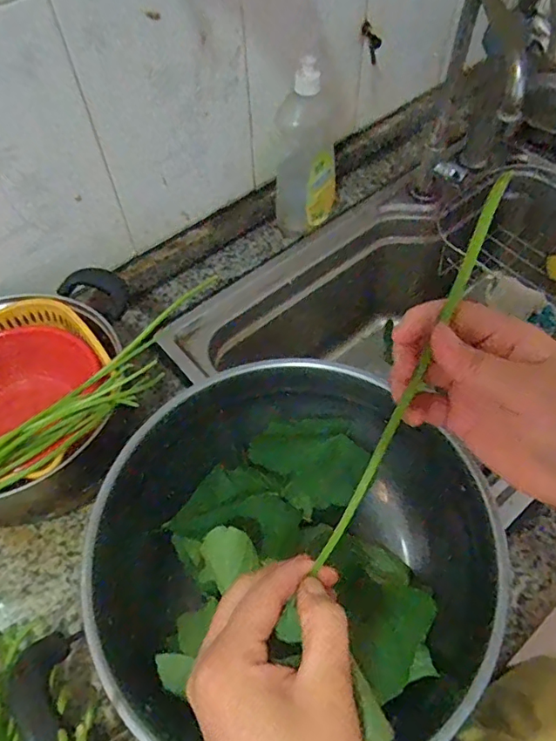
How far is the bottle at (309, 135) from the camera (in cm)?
68.9
